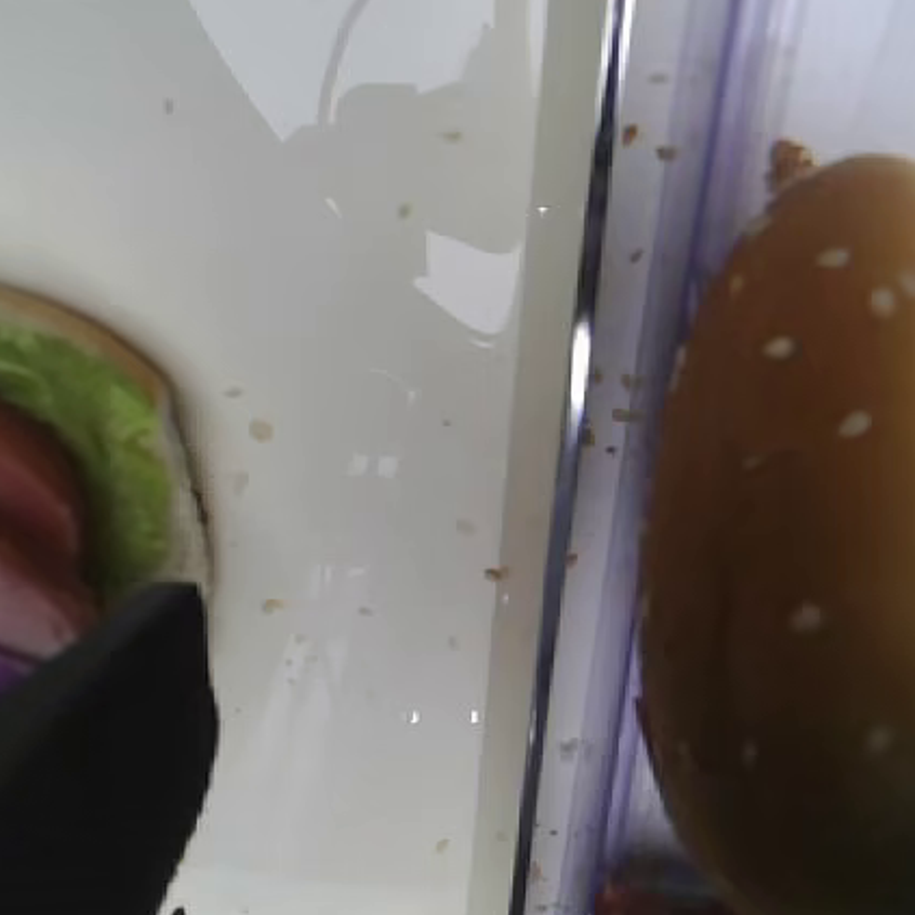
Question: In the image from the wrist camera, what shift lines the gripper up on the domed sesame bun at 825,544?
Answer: 2.4 cm right; 3.0 cm up

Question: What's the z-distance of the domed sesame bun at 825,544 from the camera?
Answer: 8.7 cm

